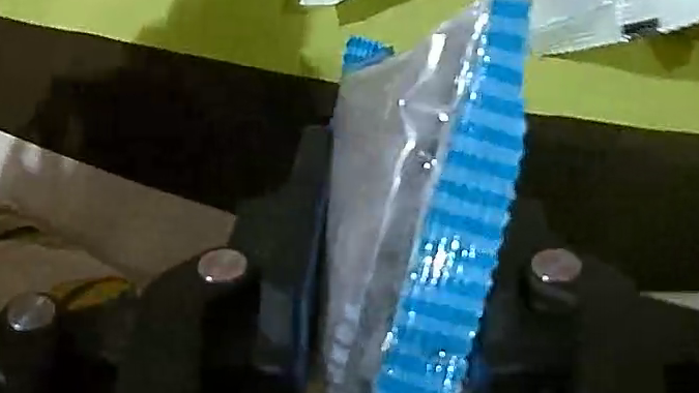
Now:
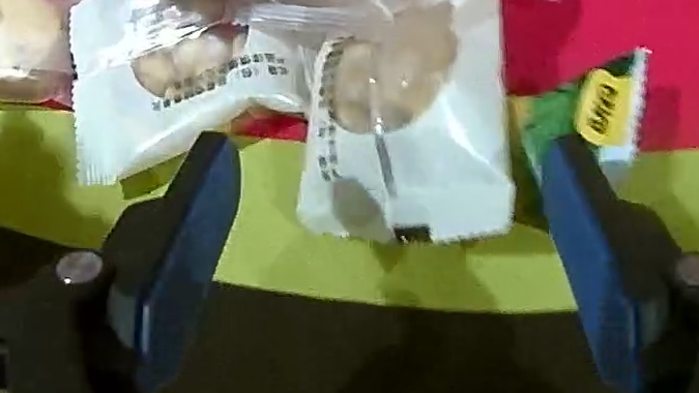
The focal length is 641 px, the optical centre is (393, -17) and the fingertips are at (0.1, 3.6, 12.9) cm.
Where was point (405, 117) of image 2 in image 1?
out of view
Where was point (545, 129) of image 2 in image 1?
out of view
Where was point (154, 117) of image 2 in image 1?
out of view
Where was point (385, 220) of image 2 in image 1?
[616, 18]
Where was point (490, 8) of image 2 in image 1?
out of view
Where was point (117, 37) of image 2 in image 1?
out of view
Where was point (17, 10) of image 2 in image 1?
out of view
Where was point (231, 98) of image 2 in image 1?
out of view
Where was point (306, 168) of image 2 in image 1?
out of view
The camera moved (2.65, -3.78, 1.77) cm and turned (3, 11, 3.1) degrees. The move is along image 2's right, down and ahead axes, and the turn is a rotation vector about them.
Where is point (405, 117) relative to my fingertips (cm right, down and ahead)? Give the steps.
Same point in image 1: out of view, so can't triangulate
Estimated depth ≈ 13.9 cm
Right of the camera = (x - centre x) * depth / focal length = (405 - 393) * 13.9 / 641 = 0.3 cm
Down from the camera = (y - centre y) * depth / focal length = (117 - (-17)) * 13.9 / 641 = 2.9 cm
Offset = (right, down, depth) - fingertips = (0.3, 2.9, 13.9) - (0.1, 3.6, 12.9) = (0.2, -0.7, 1.0) cm
Between the fingers? maybe
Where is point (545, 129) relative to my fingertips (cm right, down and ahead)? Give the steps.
Same point in image 1: out of view, so can't triangulate
Estimated depth ≈ 14.0 cm
Right of the camera = (x - centre x) * depth / focal length = (545 - 393) * 14.0 / 641 = 3.3 cm
Down from the camera = (y - centre y) * depth / focal length = (129 - (-17)) * 14.0 / 641 = 3.2 cm
Offset = (right, down, depth) - fingertips = (3.3, 3.2, 14.0) - (0.1, 3.6, 12.9) = (3.2, -0.4, 1.1) cm
Between the fingers? maybe
